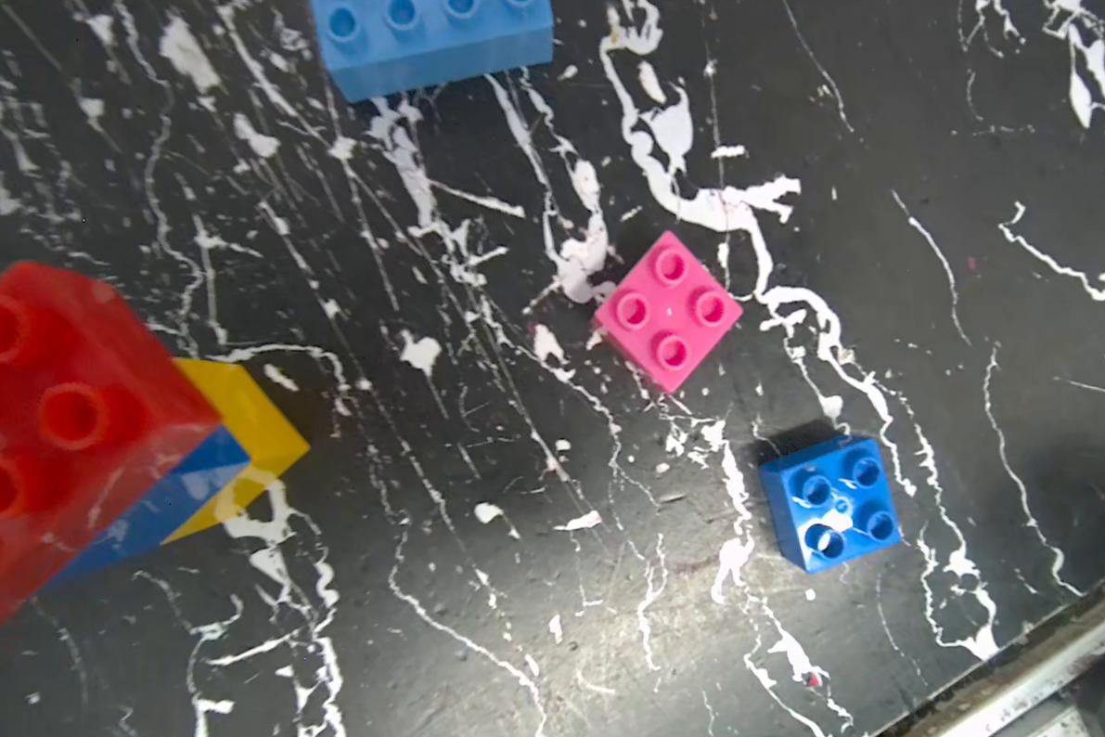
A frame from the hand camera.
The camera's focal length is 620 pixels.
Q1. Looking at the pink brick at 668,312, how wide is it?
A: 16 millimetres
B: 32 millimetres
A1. B

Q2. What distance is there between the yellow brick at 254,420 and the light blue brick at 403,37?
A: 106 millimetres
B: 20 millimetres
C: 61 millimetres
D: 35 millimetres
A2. A

